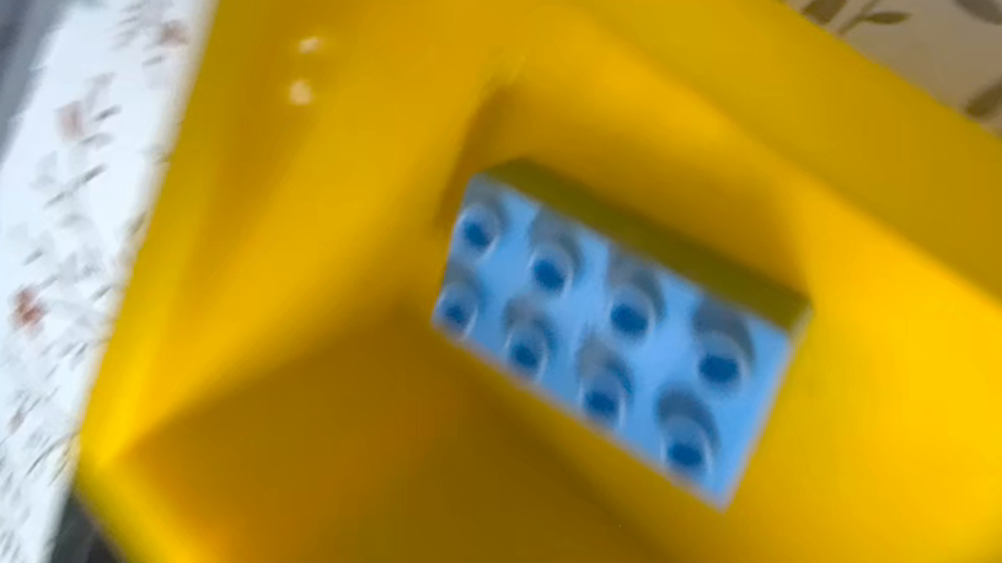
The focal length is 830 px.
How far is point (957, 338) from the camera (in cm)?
13.3
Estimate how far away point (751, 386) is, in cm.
13.2
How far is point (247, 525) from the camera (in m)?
0.127
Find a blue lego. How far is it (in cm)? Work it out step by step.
Location: (617, 317)
Edge pixels: (450, 247), (769, 407)
Apparent size = √((769 - 450)² + (407 - 247)²) = 357 px
Real size ≈ 6.1 cm
Depth = focal length · real size / apparent size = 830 · 6.1 / 357 = 14.2 cm
